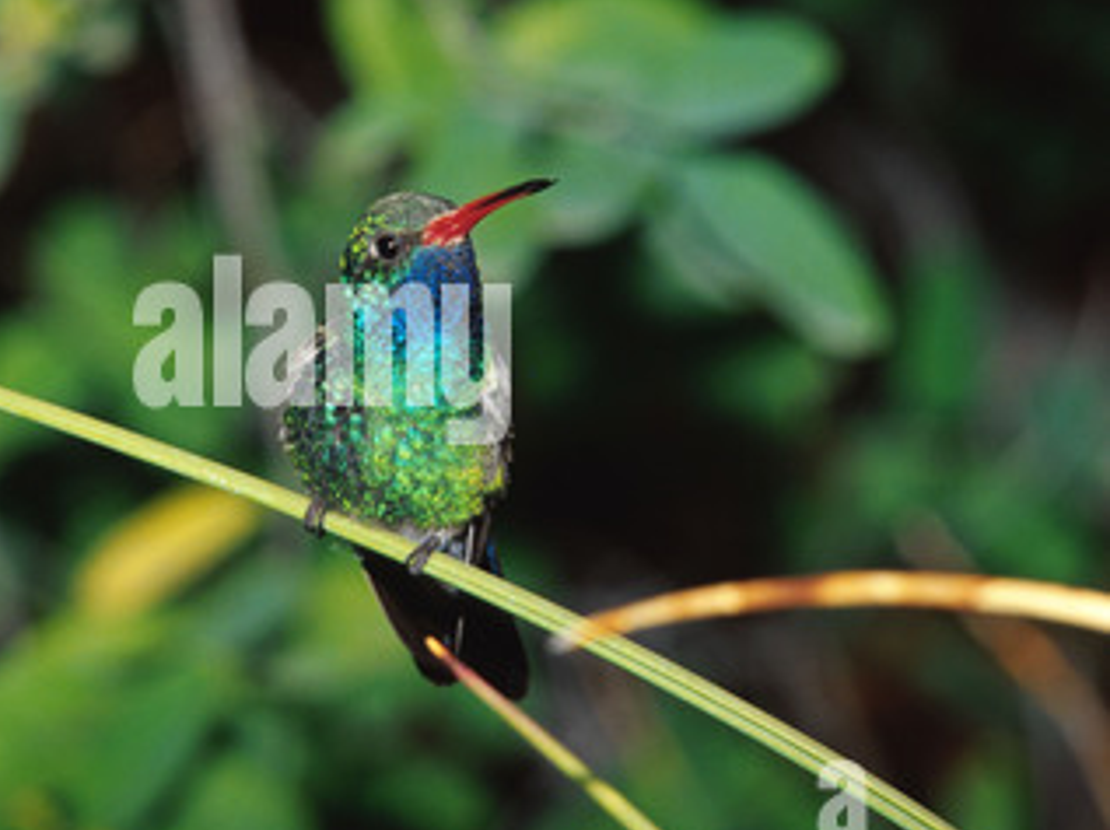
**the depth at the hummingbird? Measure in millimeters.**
Roughly 331 millimetres from the viewpoint.

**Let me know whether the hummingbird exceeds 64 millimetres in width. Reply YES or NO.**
NO

